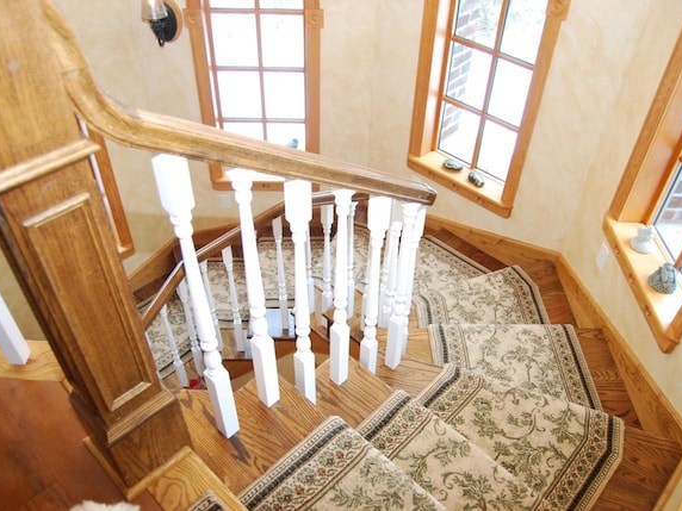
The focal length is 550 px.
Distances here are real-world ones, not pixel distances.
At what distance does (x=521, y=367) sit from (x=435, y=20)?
235 cm

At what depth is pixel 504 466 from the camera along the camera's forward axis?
1.95 m

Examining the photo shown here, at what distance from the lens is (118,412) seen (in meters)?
1.11

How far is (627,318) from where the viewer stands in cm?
278

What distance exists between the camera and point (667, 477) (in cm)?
211

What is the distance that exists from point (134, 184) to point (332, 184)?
311cm

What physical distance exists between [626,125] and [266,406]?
7.78 ft

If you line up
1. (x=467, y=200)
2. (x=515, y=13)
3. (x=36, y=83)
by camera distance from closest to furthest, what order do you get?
(x=36, y=83)
(x=515, y=13)
(x=467, y=200)

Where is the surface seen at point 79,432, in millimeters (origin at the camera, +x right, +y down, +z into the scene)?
(-607, 412, 1279)

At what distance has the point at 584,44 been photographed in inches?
116

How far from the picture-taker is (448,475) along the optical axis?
166 centimetres

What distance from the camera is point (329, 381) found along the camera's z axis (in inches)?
72.4

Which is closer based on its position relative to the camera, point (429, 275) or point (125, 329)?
point (125, 329)

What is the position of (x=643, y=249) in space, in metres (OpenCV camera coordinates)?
(1.53, -0.03, 2.73)

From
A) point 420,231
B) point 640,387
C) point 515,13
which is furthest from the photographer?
point 515,13

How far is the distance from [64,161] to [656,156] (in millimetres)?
2695

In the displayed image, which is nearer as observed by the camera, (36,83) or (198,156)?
(36,83)

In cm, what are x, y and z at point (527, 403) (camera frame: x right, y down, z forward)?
(75, 59, 217)

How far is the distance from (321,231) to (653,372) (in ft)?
9.22

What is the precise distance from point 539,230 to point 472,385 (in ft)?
6.01

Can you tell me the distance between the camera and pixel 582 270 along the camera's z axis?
330 centimetres

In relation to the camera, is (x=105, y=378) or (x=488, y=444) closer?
(x=105, y=378)

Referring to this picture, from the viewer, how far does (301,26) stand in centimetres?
404
